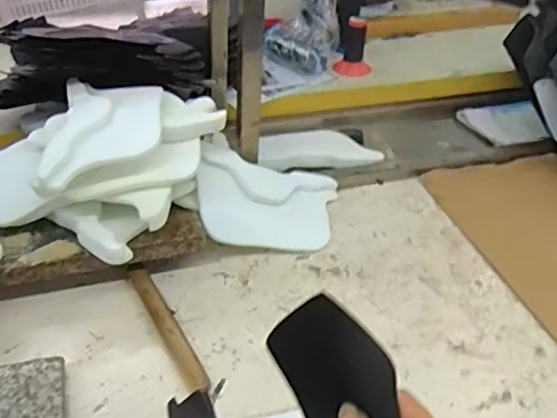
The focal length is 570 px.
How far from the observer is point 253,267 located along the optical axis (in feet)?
2.29

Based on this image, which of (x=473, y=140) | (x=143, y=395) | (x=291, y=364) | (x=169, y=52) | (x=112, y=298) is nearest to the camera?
(x=291, y=364)

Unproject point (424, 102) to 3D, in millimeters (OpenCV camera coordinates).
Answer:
(251, -187, 1016)

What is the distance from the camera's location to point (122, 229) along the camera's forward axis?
0.63m

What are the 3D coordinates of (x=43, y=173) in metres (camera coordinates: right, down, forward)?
(-0.243, -0.037, 0.567)

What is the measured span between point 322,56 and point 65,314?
607 millimetres

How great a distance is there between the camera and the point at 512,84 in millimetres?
1017

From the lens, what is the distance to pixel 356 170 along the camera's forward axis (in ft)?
2.77

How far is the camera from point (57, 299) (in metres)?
0.64

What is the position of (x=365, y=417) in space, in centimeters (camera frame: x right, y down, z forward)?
(4.6, 11.3, 32.0)

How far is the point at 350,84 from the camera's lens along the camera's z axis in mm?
988

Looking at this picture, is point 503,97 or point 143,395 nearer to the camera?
point 143,395

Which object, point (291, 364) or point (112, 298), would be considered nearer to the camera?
point (291, 364)

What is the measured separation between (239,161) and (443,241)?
280 millimetres

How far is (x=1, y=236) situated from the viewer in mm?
634

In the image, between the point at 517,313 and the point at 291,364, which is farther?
the point at 517,313

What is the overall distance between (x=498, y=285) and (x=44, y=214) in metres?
0.54

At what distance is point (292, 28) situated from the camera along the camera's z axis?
1005mm

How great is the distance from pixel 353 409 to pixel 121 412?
0.30 meters

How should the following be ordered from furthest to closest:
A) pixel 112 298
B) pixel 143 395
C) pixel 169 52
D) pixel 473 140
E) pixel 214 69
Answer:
pixel 473 140 → pixel 214 69 → pixel 169 52 → pixel 112 298 → pixel 143 395

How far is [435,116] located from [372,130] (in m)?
0.12

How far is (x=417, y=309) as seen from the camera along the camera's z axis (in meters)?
0.67

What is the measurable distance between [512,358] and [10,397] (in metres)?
0.50
